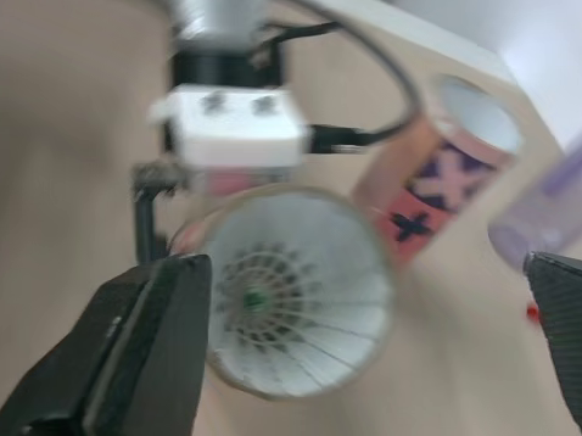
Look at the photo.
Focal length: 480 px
the point at 343,216 z distance from camera - 164mm
farther from viewpoint the point at 487,165 vs the point at 542,193 - the point at 542,193
the point at 558,178 camera depth - 408mm
spatial distance the point at 343,216 to the point at 487,165 - 141mm
larger camera distance the point at 188,102 or the point at 188,74 - the point at 188,74
camera depth of the point at 346,370 - 159mm
